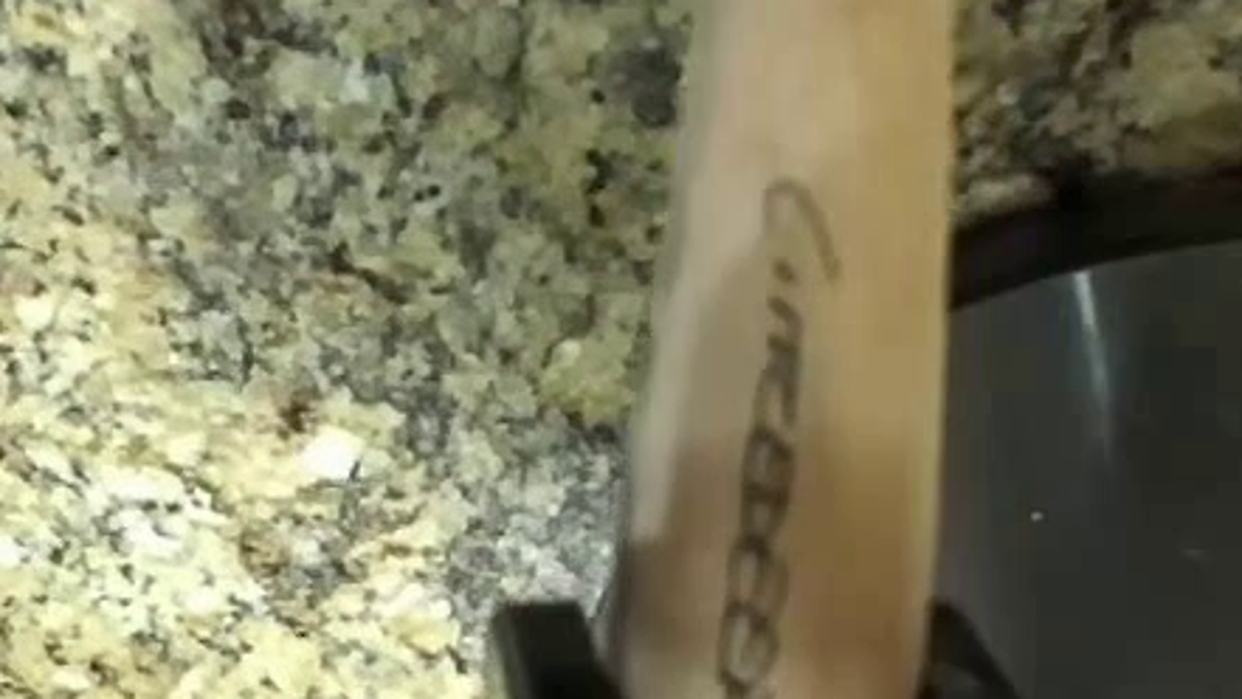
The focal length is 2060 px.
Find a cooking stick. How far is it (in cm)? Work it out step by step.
Position in the image: (778, 469)
Endpoints: (664, 262), (944, 292)
Span in the image = √((944 - 664)² + (292 - 262)²) = 282 px
True span ≈ 2.0 cm
Distance from the camera = focal length × true span / span in the image = 2060 × 2.0 / 282 = 14.6 cm
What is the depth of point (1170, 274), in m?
0.352
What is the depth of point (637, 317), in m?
0.437
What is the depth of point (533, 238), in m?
0.425
